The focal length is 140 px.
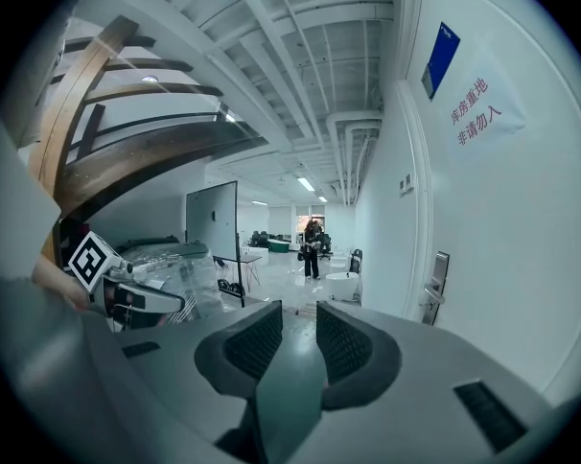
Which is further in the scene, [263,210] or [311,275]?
[263,210]

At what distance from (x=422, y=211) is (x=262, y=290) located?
10.573 ft

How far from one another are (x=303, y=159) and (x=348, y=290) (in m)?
2.72

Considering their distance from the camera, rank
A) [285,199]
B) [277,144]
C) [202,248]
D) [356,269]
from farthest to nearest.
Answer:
[285,199] → [356,269] → [277,144] → [202,248]

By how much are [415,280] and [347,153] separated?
181.4cm

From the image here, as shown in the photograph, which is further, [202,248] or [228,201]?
[228,201]

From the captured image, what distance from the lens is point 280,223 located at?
204.69 inches

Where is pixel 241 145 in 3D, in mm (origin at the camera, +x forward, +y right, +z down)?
(2008, -779, -1347)

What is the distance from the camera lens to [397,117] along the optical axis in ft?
2.11

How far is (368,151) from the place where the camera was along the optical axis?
72.57 inches

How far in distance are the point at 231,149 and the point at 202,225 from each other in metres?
1.31

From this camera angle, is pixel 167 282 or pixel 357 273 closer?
pixel 167 282

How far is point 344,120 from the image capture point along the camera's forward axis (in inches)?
42.75

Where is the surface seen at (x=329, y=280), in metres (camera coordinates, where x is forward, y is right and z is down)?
(2.835, 0.794, 1.000)

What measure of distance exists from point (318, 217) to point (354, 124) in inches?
146.26

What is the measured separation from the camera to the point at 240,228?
17.449 ft

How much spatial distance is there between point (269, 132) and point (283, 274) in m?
3.61

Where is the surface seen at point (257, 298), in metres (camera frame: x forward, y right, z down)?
(2.744, -0.673, 1.340)

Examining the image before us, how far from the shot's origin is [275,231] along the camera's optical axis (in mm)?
5308

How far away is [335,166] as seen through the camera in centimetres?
296.6

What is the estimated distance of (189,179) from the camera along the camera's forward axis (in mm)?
2070

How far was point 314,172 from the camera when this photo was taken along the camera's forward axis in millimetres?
3305

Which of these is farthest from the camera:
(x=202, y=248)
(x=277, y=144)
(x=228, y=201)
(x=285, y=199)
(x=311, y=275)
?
(x=285, y=199)
